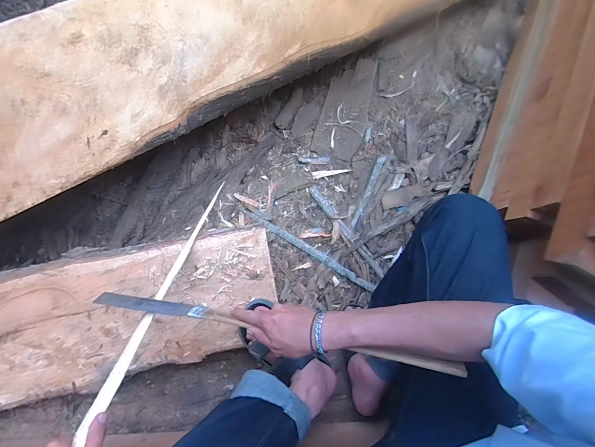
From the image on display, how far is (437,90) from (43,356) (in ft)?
4.195

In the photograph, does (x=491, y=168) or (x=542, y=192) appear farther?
(x=491, y=168)

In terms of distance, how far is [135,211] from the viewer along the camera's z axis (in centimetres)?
86.6

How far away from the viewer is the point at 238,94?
2.346ft

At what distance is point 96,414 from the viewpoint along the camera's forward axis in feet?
1.359

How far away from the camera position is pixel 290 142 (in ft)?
3.191

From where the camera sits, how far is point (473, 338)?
37.2 centimetres

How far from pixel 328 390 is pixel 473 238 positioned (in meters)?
0.408

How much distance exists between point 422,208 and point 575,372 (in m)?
0.679

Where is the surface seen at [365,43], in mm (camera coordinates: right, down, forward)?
(175, -466, 802)

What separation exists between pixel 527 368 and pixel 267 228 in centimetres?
68.9

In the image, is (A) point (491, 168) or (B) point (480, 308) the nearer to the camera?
(B) point (480, 308)

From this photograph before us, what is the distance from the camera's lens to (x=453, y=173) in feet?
3.180

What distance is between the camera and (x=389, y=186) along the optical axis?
95.0 centimetres

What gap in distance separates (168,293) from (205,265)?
0.099m

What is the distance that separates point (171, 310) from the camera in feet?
1.741

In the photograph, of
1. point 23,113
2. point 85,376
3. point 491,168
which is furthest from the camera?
point 491,168

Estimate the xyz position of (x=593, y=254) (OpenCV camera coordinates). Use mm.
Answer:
(486, 51, 507)

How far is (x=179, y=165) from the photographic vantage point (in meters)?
0.900

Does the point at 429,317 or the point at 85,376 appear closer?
the point at 429,317

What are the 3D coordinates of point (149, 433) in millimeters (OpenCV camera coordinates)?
(-321, 454, 670)

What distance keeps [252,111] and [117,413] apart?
876 millimetres

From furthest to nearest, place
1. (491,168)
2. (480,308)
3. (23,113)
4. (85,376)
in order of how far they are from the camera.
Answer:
(491,168) > (85,376) > (23,113) > (480,308)
